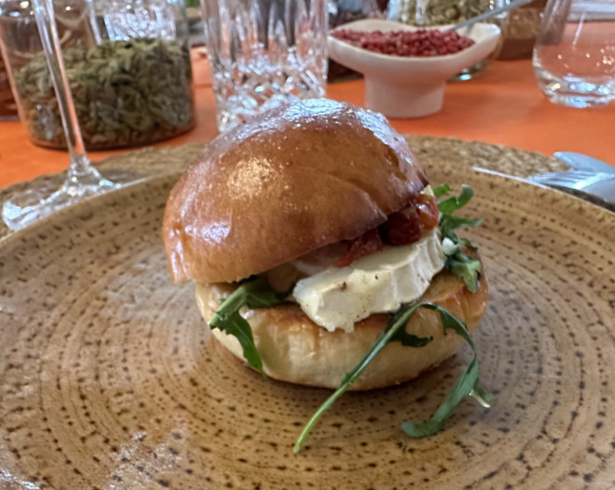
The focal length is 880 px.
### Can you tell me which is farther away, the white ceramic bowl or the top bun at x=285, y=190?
That's the white ceramic bowl.

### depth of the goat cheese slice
The camera is 27.3cm from the goat cheese slice.

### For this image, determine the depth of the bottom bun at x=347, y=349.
The bottom bun at x=347, y=349 sits about 27.5cm away.

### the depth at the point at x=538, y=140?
The depth is 48.2cm.

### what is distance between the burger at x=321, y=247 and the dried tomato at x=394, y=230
Roughly 2.6cm.

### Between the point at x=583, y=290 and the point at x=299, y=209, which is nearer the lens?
The closer one is the point at x=299, y=209.

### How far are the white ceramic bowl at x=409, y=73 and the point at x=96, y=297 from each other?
It's about 23.8cm.

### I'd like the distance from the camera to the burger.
I'd estimate 28.0cm.

